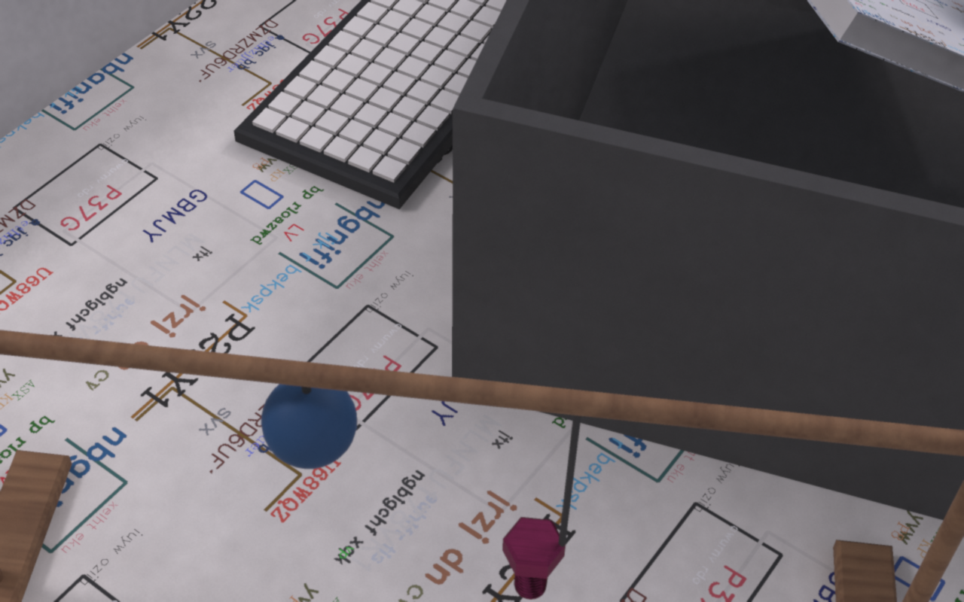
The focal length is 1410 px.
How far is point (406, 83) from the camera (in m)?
0.980
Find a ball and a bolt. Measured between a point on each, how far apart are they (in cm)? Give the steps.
Ball: pixel (308, 425), depth: about 56.8 cm
Bolt: pixel (532, 554), depth: about 63.5 cm
Difference across the image: about 11.3 cm
Depth difference = 63.5 - 56.8 = 6.7 cm
Distance = sqrt(difference across the image^2 + depth difference^2) = sqrt(11.3^2 + 6.7^2) = 13.1 cm
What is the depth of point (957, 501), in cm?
57.6
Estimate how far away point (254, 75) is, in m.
1.008
